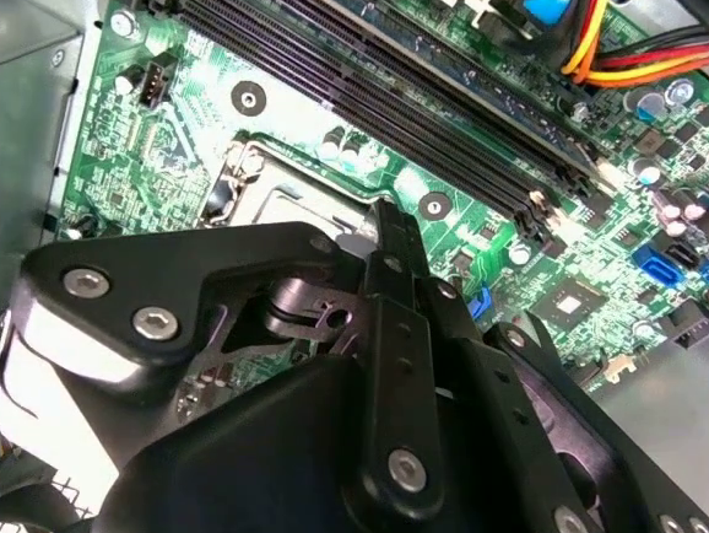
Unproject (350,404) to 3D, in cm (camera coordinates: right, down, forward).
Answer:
(-0.1, 2.2, 7.8)

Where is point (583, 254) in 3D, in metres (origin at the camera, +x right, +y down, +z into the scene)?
(0.087, -0.004, 0.184)

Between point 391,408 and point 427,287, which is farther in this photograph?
point 427,287

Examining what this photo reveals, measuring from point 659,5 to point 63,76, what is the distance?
0.189 metres

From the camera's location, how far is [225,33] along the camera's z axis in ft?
0.476

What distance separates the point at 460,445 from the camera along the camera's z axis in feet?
0.273

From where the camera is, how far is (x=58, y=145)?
18.4 centimetres

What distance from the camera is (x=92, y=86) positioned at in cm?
16.4

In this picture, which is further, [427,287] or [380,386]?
[427,287]

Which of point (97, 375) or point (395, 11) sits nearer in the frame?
point (97, 375)

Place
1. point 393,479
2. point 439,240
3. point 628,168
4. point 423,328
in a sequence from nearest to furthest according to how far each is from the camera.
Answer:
point 393,479 < point 423,328 < point 628,168 < point 439,240

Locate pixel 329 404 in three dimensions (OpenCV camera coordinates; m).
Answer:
(-0.004, 0.022, 0.078)

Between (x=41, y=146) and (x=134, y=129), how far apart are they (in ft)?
0.120

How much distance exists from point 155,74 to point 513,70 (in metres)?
0.112

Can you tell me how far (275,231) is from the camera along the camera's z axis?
10.9 cm

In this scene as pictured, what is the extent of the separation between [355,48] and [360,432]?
0.382ft

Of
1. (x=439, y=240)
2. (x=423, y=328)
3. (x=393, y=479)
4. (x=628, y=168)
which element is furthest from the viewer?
(x=439, y=240)

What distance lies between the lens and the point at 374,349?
0.085 m

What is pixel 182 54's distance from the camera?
156 mm

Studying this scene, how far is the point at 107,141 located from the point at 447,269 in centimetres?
13.6

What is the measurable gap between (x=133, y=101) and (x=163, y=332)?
0.126m

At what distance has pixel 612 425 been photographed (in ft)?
0.336

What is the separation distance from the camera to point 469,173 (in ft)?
0.539
